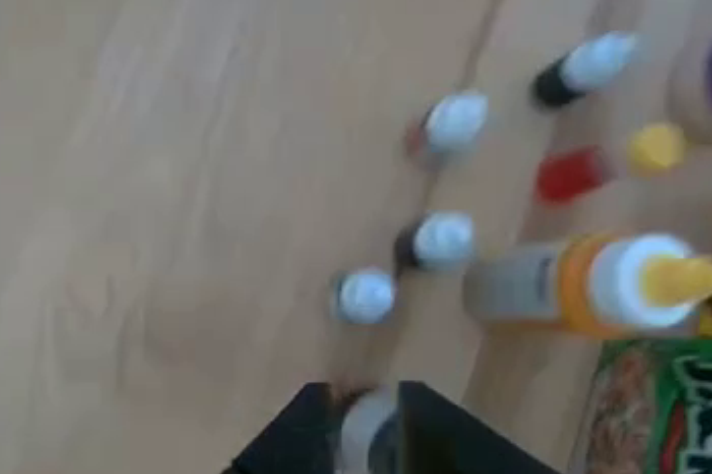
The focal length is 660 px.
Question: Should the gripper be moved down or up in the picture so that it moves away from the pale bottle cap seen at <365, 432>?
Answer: up

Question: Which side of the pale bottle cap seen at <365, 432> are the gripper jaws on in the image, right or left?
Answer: left

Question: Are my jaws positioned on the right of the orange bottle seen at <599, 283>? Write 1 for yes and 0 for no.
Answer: 0

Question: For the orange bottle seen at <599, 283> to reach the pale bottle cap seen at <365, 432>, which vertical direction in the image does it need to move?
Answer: down

